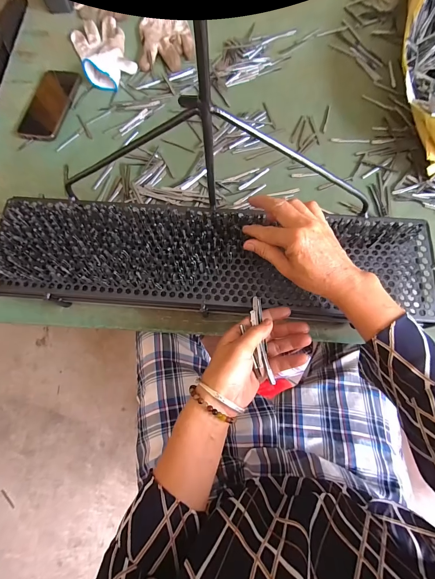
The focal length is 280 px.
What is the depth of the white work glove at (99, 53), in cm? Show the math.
Edge pixels: (87, 19), (116, 91)
Physical span parallel to the image plane ≈ 15.5 cm
Span in pixels = √((116 − 87)² + (91 − 19)²) = 78 px
Distance = focal length × physical span / span in pixels = 280 × 15.5 / 78 = 55.6 cm
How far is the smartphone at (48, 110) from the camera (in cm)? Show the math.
Edge pixels: (65, 71), (33, 139)
Physical span parallel to the image plane ≈ 14.8 cm
Span in pixels = √((65 − 33)² + (139 − 71)²) = 75 px
Distance = focal length × physical span / span in pixels = 280 × 14.8 / 75 = 55.3 cm
